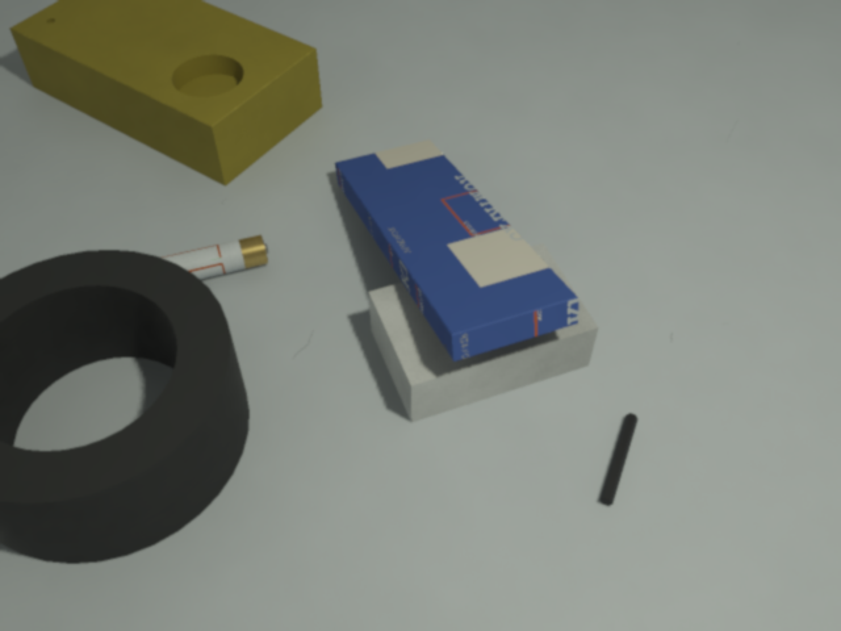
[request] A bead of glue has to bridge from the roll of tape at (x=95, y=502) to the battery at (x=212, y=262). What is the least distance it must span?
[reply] ~1.8 centimetres
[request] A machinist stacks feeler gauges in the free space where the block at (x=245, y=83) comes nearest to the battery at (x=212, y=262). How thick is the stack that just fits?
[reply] ~5.1 centimetres
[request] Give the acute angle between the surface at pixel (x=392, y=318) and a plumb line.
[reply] ~90°
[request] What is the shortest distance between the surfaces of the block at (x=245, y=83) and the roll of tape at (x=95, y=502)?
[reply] ~9.4 centimetres
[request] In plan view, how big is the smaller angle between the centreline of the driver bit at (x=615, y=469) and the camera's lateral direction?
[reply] ~68°
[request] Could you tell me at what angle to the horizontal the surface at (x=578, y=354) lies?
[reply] ~90°
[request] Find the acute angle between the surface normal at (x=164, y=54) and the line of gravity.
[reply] ~0°
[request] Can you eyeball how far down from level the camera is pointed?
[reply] ~50°
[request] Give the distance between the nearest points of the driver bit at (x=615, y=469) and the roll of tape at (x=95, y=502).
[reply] ~14.3 centimetres
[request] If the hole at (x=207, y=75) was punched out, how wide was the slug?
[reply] ~3.7 centimetres
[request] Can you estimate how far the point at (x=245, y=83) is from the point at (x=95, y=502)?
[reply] ~24.0 centimetres
